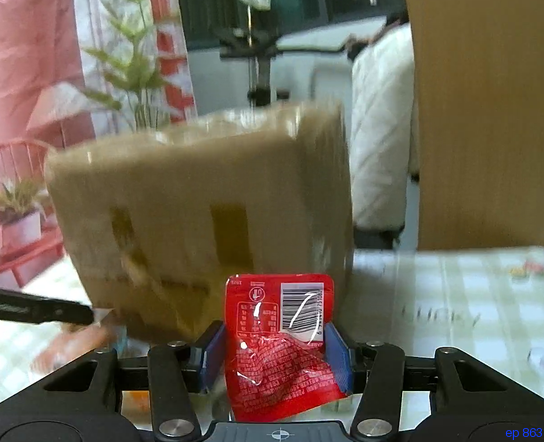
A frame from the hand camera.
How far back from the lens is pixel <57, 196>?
Roughly 12.2 inches from the viewpoint.
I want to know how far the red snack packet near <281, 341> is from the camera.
About 4.9 inches from the camera.
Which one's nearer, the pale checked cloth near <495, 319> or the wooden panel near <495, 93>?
Closer: the pale checked cloth
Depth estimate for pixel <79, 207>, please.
It's about 11.9 inches away.
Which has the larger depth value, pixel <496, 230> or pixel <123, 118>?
That would be pixel <123, 118>.
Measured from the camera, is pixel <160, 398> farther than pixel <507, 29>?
no
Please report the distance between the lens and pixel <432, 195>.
It's 22.8 inches away.
